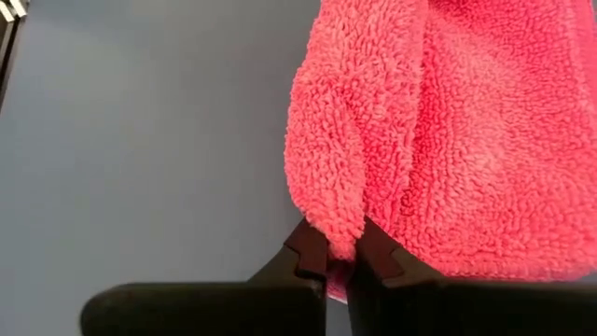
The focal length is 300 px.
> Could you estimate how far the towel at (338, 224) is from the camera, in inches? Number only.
3.3
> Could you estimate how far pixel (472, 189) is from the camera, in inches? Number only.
4.9
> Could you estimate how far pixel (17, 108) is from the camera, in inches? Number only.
9.0
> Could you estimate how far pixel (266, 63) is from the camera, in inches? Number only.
7.1
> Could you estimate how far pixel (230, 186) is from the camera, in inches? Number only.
6.1
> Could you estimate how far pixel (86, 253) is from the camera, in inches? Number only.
6.3
